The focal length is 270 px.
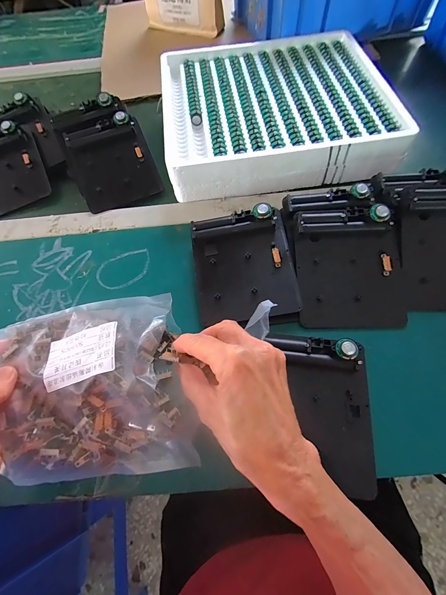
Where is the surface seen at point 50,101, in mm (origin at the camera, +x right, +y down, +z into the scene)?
(-341, -388, 528)

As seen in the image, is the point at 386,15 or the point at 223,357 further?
the point at 386,15

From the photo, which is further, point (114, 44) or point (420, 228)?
point (114, 44)

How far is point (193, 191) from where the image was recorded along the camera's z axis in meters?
0.362

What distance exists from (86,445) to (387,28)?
0.845 m

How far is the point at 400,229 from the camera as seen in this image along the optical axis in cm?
28.9

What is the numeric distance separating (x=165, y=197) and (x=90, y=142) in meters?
0.140

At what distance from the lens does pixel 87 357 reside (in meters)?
0.231

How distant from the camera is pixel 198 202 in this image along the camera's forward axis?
37.9cm

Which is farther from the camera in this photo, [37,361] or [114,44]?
[114,44]

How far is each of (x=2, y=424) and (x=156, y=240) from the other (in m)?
0.244

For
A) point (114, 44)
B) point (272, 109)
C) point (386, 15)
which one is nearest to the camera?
point (272, 109)

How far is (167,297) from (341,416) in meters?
0.199

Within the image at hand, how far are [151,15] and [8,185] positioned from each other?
54.4 cm

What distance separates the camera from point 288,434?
16.9cm

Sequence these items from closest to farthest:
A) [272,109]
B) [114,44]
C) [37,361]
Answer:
1. [37,361]
2. [272,109]
3. [114,44]

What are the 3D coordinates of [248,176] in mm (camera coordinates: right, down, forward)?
(34, -161, 354)

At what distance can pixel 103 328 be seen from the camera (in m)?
0.243

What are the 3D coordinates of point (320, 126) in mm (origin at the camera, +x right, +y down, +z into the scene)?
(132, -230, 360)

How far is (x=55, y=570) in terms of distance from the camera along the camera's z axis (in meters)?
0.381

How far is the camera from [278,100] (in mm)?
392

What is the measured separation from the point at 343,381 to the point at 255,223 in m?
0.190

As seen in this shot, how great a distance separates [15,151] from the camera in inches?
16.26
